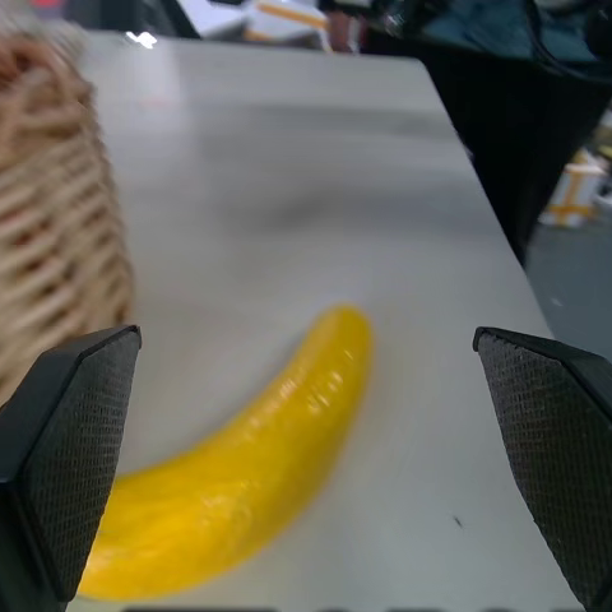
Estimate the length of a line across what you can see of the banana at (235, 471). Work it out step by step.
Physical size: about 3.4 cm
Opposite edges: (208, 437), (281, 529)
Size in pixels = sqrt((281 - 208)^2 + (529 - 437)^2) = 117 px
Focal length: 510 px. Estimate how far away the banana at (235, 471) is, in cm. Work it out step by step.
Depth = focal length * physical size / size in pixels = 510 * 3.4 / 117 = 14.8 cm
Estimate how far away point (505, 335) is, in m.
0.09
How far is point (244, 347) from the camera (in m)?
0.21
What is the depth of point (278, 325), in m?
0.23
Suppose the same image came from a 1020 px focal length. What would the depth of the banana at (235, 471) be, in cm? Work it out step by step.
Depth = focal length * physical size / size in pixels = 1020 * 3.4 / 117 = 29.6 cm
